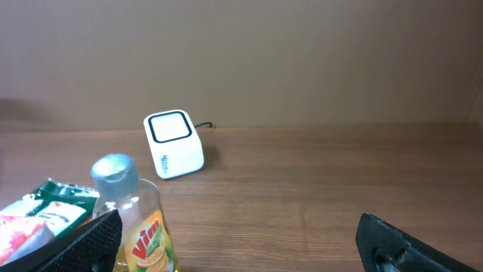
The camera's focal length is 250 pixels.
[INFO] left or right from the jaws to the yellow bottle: left
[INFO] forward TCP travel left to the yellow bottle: 82 mm
